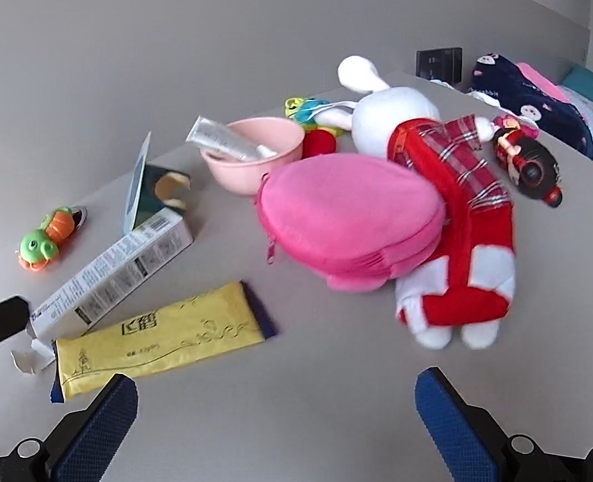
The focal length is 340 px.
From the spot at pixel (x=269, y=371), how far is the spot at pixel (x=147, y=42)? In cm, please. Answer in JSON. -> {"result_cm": 35.6}
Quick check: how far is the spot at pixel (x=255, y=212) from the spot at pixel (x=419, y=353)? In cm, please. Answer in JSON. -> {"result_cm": 17.3}
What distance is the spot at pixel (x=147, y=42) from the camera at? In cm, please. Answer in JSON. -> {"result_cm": 30.4}
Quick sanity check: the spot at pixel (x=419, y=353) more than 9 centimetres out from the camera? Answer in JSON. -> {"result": true}
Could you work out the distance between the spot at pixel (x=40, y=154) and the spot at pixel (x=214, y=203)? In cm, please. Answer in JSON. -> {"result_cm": 21.9}
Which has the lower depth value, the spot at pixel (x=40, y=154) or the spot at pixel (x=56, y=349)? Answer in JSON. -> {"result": "spot at pixel (x=56, y=349)"}
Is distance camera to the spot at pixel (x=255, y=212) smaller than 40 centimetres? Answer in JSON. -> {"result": true}
